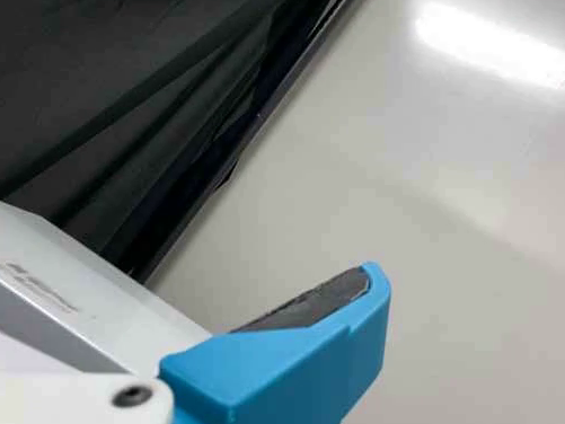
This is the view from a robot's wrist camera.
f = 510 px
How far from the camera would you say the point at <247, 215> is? 68.3 cm
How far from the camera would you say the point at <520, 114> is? 62.4 cm
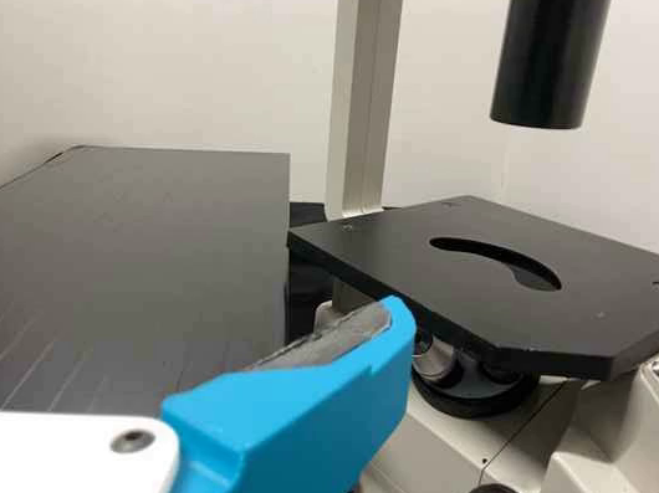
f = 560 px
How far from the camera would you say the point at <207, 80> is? 104.1 cm
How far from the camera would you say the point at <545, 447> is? 28.3 cm
